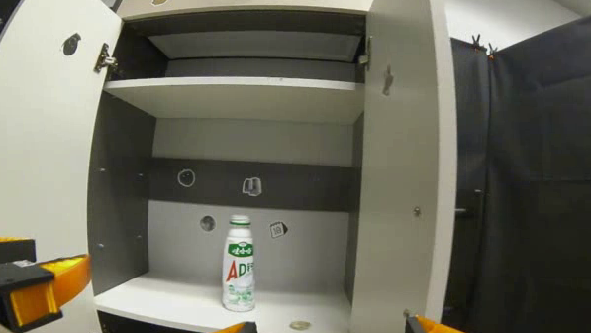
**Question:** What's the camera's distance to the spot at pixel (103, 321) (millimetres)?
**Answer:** 447 mm

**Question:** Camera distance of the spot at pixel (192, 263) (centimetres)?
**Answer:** 72.4 cm

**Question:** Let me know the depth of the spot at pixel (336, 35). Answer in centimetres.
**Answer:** 57.6 cm

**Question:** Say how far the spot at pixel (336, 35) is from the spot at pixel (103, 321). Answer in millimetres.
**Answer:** 770 mm

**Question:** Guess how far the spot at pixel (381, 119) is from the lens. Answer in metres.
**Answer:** 0.366 m

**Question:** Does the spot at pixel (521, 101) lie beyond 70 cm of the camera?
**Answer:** yep

